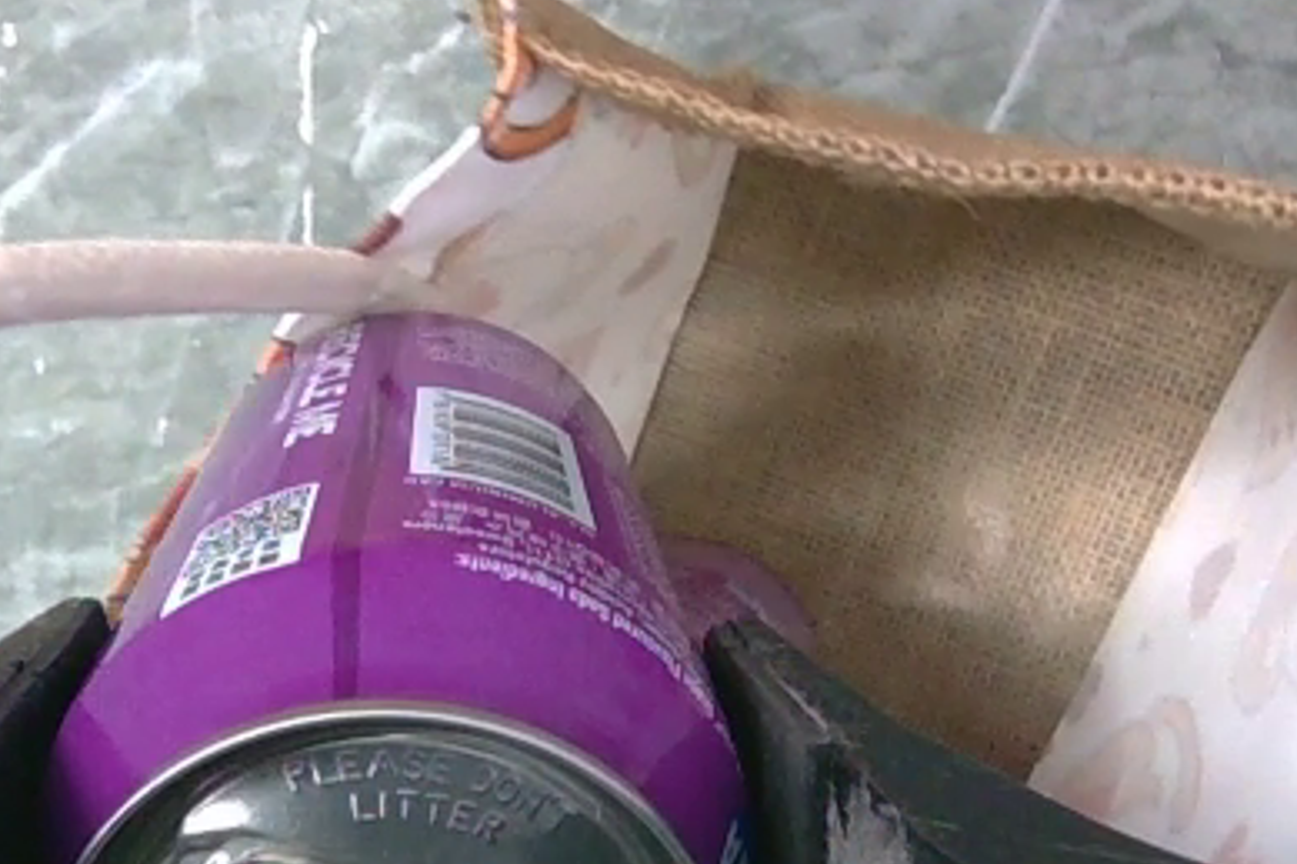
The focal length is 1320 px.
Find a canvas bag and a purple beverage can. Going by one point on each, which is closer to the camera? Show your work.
Canvas bag: at (1061, 421), depth: about 28.6 cm
Purple beverage can: at (401, 805), depth: about 10.3 cm
Depths: 10.3 < 28.6
Answer: purple beverage can
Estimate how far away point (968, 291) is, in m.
0.291
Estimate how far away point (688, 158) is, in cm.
24.6
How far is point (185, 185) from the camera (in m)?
0.369
